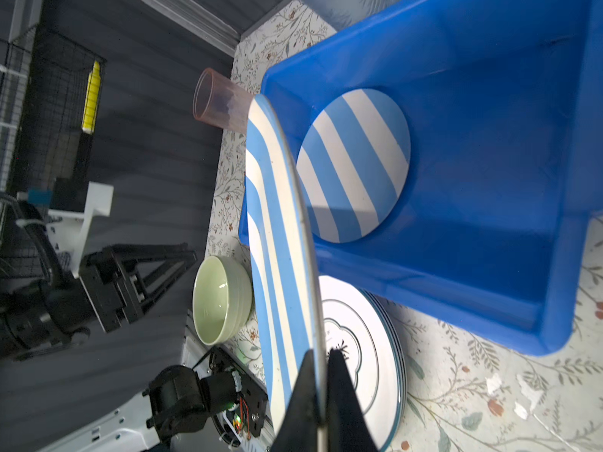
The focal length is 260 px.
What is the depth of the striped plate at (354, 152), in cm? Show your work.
Physical size ≈ 19.2 cm
Opposite edges: (339, 96), (372, 230)
Apparent size = √((372 − 339)² + (230 − 96)²) = 138 px
Distance from the camera = focal length × physical size ÷ apparent size = 260 × 19.2 ÷ 138 = 36.2 cm
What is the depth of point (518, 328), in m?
0.146
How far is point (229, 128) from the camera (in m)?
0.473
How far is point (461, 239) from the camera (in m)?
0.254
